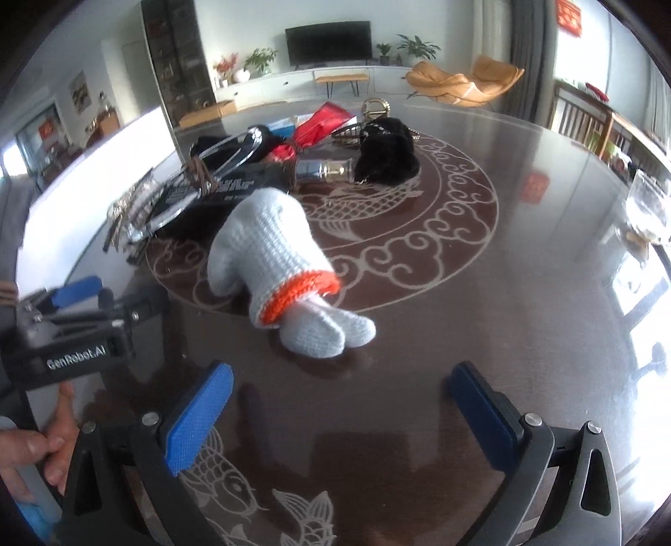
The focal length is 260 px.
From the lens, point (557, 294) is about 12 centimeters away.
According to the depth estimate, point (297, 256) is 11 centimeters from the camera.
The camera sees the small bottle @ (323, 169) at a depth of 19 centimeters.
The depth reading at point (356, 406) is 10 centimeters.
